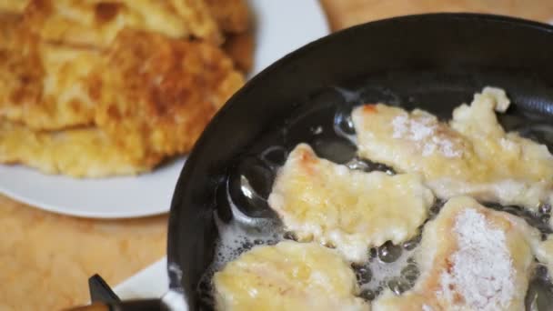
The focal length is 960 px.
Operator: Distance from camera: which is greater, the crispy fried food at (162,90) or the food in pan at (459,151)? Reply in plain English.
Robot: Farther: the crispy fried food
Operator: Tell me the distance from the viewpoint to pixel (389,41). (Unit: inches) No need to be exact. Reply in plain English.
Robot: I'd estimate 21 inches.
Operator: Depth-wise, which is further back, pixel (301,36) or pixel (356,219)? Reply in plain English.
Robot: Pixel (301,36), I'd say.
Operator: What's the distance between the food in pan at (459,151) and the crispy fried food at (162,90)? (Unit: inches) No need to be exact. Reply in plain English.
Robot: Around 8 inches, point to point.
Operator: Between pixel (389,41) and pixel (356,219), what's the distance? (Unit: inches) No need to be exact. Reply in plain English.
Robot: That's roughly 4 inches.
Operator: Taking 40 inches as the threshold, is pixel (37,228) beyond it from the camera?
Robot: Nope
